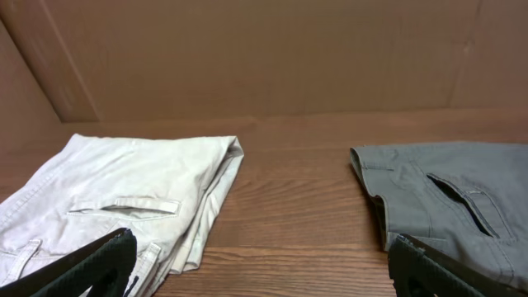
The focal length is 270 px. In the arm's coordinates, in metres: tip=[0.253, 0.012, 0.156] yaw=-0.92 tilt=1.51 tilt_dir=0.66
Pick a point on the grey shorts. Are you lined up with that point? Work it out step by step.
Grey shorts: at (446, 188)
Where the gripper would land, going straight down: below the image
Gap right in the image: about 0.210 m
Gap up in the image: about 0.187 m
Image right, in the arm's axes = (cos(yaw), sin(yaw)) = (cos(-0.92), sin(-0.92)) = (0.606, -0.796)
Image up, in the arm's axes = (-sin(yaw), cos(yaw)) = (0.796, 0.606)
Move = gap right * image right + gap up * image up = 0.210 * (0.606, -0.796) + 0.187 * (0.796, 0.606) = (0.276, -0.054) m
Goal = tip + move = (0.253, 0.012) + (0.276, -0.054) = (0.529, -0.042) m
Distance to move = sqrt(0.276^2 + (-0.054)^2) = 0.281 m
Lined up (within 0.02 m)? 0.281 >= 0.02, so no
